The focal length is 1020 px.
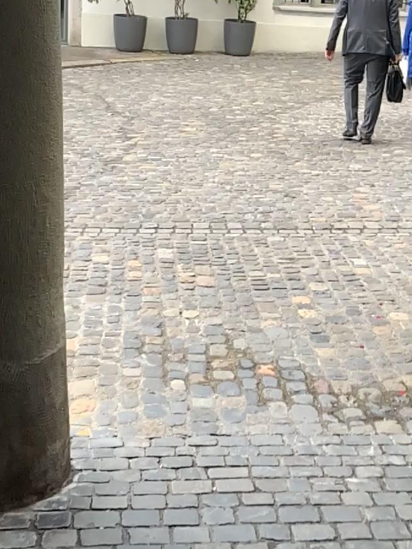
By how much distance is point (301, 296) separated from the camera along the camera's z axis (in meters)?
4.91

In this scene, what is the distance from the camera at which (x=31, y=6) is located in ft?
8.55

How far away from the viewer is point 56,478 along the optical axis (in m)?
2.96

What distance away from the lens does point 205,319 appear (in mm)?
4552

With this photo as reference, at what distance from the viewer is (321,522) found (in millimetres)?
2863

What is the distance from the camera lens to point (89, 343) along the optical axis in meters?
4.23

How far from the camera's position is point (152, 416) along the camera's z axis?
355 centimetres

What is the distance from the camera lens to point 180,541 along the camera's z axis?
2749mm

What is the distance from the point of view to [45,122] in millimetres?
2700
